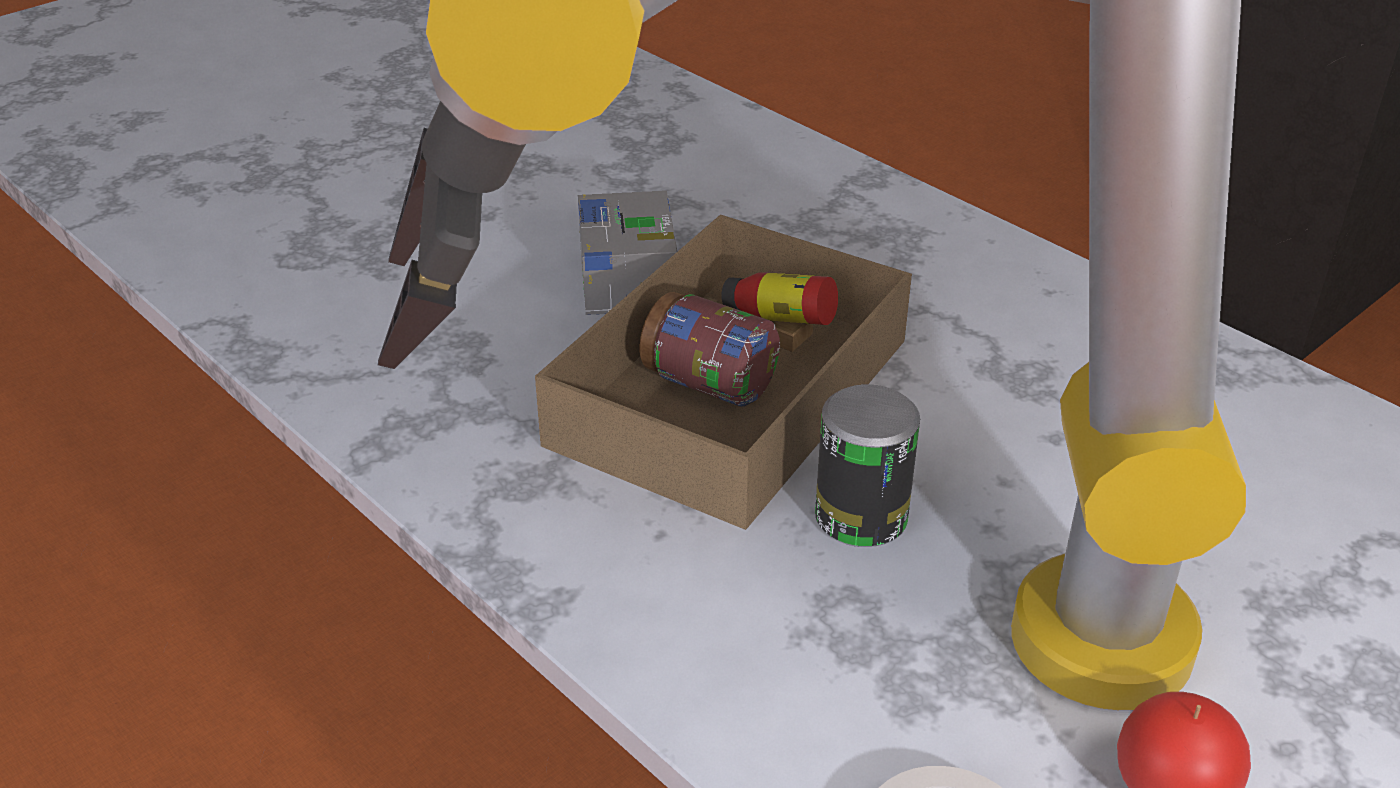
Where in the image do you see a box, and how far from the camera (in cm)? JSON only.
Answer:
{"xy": [622, 244], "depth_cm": 137.1}

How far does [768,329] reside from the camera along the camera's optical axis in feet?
4.097

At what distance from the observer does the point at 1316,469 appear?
1219 millimetres

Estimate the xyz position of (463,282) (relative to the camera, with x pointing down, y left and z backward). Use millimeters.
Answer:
(-110, 233, -1438)

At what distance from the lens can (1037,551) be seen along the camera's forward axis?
114.0cm

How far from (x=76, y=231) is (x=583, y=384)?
620 millimetres

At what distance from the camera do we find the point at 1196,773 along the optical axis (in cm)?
89.8

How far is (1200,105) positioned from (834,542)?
49.3 centimetres

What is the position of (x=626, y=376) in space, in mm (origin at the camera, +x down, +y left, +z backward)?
(-16, 66, -1313)

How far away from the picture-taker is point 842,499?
3.660ft

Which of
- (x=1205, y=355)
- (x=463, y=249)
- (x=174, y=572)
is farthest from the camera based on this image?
(x=174, y=572)

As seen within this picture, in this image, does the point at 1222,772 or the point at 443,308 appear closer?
the point at 443,308

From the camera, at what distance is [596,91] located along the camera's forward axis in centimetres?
69.6

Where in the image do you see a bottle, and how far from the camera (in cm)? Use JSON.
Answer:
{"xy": [783, 297], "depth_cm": 130.5}

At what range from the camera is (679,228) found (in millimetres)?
1520

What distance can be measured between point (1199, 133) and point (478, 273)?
833mm

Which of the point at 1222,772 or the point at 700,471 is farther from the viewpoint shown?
the point at 700,471

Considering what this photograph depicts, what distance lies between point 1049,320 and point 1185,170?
0.611 meters

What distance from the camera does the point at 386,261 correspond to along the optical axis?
1468 mm
